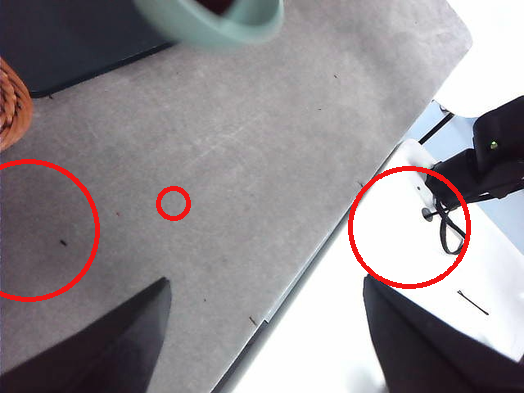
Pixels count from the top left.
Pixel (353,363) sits 13.7 inches from the camera.
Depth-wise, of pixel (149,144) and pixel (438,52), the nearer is pixel (149,144).
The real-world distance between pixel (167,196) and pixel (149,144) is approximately 2.0 inches.
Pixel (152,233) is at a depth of 11.9 inches.
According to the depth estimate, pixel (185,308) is 11.5 inches from the camera.
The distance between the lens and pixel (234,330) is 12.0 inches.
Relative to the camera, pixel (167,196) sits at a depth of 12.6 inches.
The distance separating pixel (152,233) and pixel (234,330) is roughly 4.1 inches.
